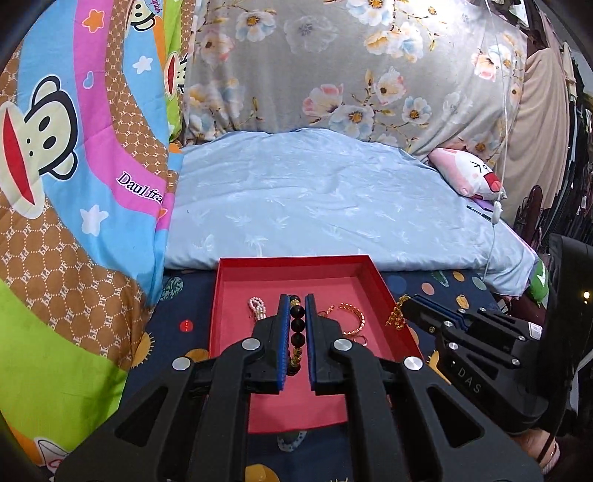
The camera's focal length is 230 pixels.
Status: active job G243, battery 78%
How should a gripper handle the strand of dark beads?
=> Pinch gently and lift slowly, without yanking.
How far back from the lens is the red tray at (293, 263)? Answer in cm.
=> 34.9
Of the surface at (163, 258) and the surface at (322, 119), which is a longer way from the camera?
=> surface at (322, 119)
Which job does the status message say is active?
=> Job G243
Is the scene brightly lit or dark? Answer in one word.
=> Bright
Is the pink plush pillow at (467, 178) less than 30 centimetres away from where the picture was taken? Yes or no?
=> No
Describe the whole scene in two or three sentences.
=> Black gripper jaws reach over a red tray holding several pieces of beaded and gold-coloured jewellery. Behind it is a bed-like surface with a light blue cover, a floral fabric backdrop and a pink plush pillow. A colourful cartoon-monkey fabric hangs on the left, and clothes hang on the right.
